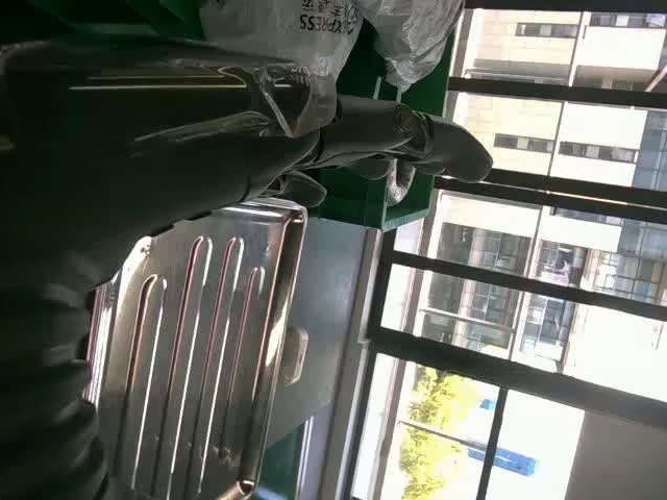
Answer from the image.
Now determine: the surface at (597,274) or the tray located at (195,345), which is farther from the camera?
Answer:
The surface at (597,274)
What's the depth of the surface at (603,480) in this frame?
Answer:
182.2cm
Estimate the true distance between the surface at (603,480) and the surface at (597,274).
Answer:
89.0cm
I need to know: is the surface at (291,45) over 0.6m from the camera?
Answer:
No
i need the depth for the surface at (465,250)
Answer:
218.6cm
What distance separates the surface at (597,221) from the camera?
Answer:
190.8cm
